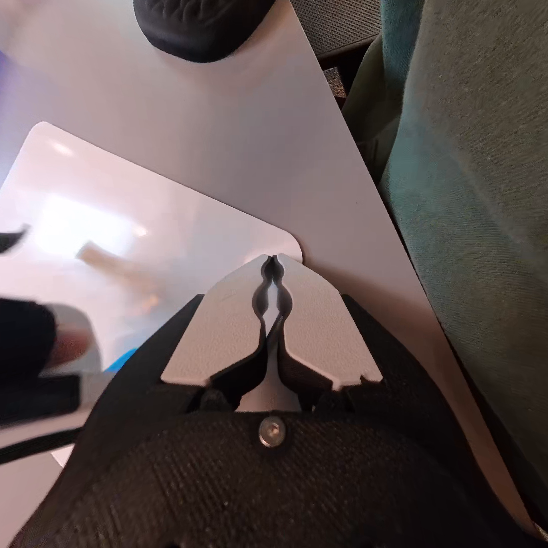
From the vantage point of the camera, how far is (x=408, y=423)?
0.055 metres

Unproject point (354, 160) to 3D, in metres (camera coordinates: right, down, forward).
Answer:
(0.051, -0.071, 0.145)

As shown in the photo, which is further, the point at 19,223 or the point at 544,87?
the point at 19,223

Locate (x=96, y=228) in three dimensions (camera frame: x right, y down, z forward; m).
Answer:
(-0.152, -0.039, 0.197)

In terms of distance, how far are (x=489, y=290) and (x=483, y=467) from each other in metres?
0.087

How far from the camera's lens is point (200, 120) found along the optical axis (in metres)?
0.182

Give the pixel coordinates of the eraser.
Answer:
(124,358)

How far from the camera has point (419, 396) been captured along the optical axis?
61mm

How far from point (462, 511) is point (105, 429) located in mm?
73

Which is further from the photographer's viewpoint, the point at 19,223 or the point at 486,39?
the point at 19,223

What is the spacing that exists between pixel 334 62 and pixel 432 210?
239mm

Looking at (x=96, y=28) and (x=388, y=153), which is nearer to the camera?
(x=388, y=153)

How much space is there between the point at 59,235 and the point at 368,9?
378 millimetres

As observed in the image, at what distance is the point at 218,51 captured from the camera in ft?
0.587

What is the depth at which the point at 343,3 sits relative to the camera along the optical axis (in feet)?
0.802

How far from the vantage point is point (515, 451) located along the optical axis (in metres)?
0.105

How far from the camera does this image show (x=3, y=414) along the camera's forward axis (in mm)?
72

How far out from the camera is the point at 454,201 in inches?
4.04
